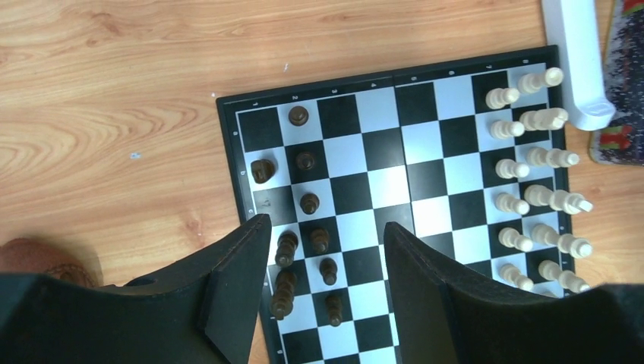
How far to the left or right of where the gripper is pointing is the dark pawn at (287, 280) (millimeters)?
32 millimeters left.
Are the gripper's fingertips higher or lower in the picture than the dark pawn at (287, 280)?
Higher.
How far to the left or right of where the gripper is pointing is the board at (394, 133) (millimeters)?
53 millimeters right.
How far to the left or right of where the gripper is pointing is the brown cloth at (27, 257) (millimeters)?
232 millimeters left.
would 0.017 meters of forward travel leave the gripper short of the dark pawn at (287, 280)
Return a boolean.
True
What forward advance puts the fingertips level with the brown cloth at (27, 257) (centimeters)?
3.2 centimeters.
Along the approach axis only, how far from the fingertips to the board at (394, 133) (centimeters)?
12.4 centimeters.
